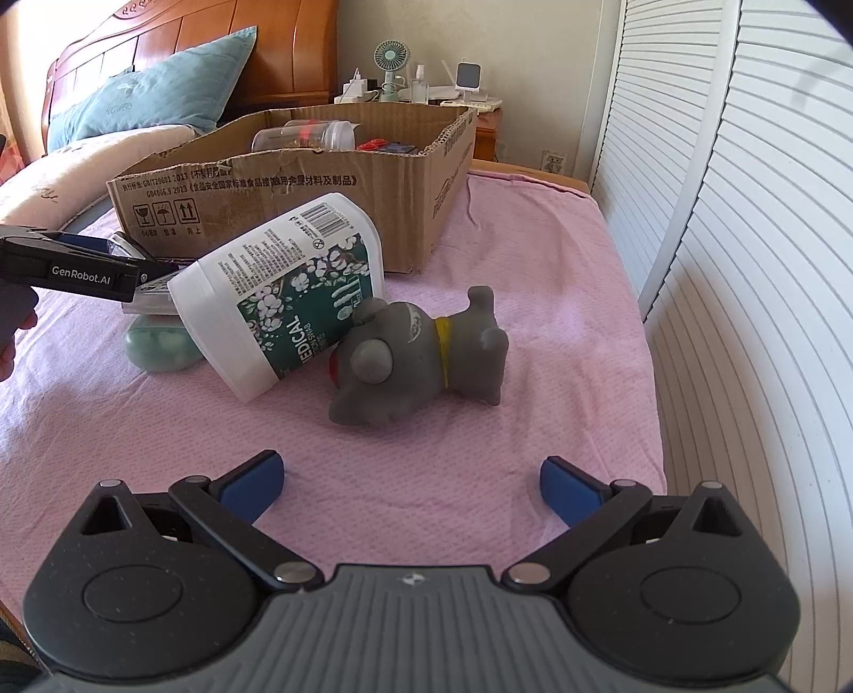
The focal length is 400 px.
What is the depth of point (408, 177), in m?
0.184
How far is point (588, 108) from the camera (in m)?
0.967
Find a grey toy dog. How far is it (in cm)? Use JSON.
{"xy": [398, 357], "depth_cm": 14.4}
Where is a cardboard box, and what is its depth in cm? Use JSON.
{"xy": [187, 198], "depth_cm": 21.4}
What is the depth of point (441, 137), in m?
0.215
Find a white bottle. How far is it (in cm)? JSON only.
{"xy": [419, 85], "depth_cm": 92.1}
